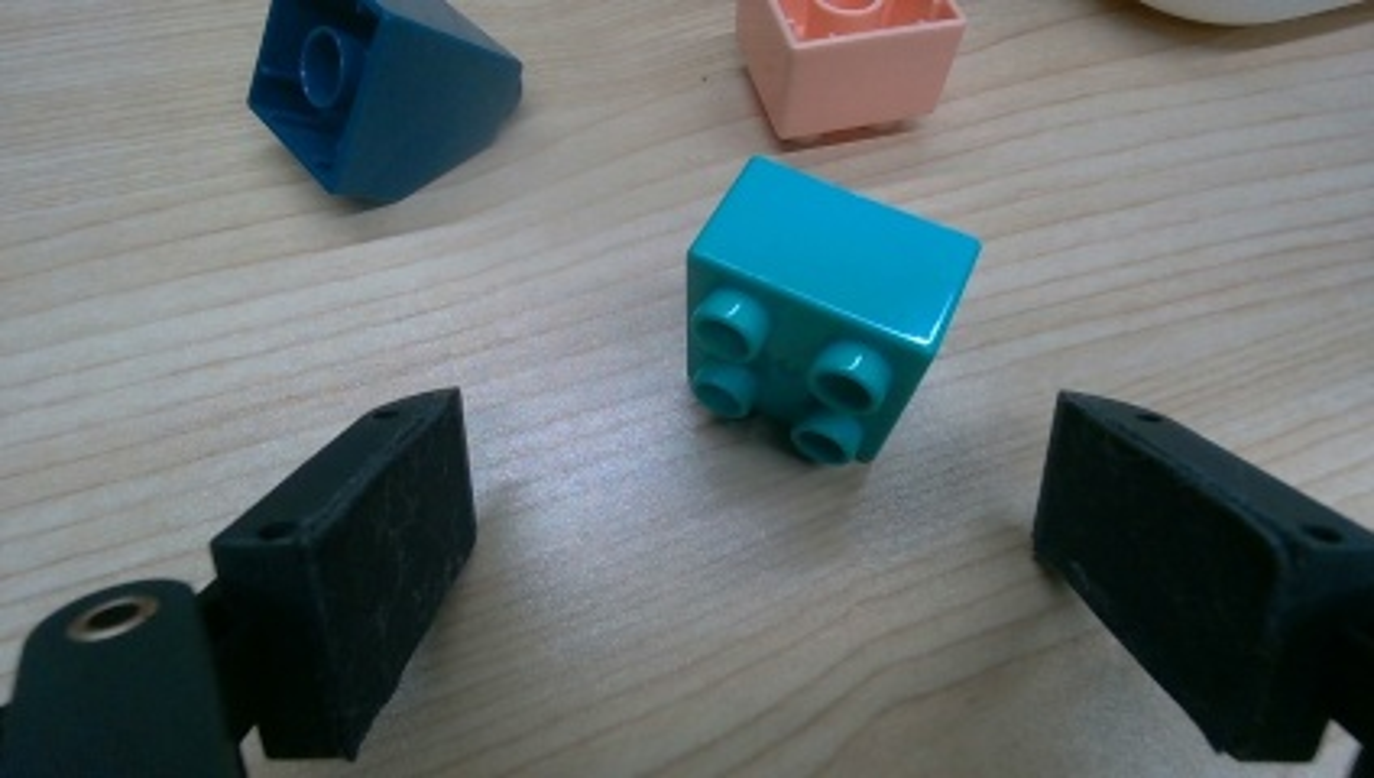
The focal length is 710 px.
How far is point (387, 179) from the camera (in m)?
0.127
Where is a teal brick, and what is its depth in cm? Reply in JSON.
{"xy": [831, 329], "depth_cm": 8.4}
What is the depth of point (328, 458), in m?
0.070
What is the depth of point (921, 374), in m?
0.084
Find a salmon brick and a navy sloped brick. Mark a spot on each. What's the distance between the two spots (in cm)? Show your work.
Salmon brick: pixel (847, 59), depth ~ 12.0 cm
Navy sloped brick: pixel (377, 98), depth ~ 11.5 cm
Difference across the image ~ 7.9 cm
Depth difference = 12.0 - 11.5 = 0.5 cm
Distance = sqrt(difference across the image**2 + depth difference**2) = sqrt(7.9**2 + 0.5**2) = 7.9 cm
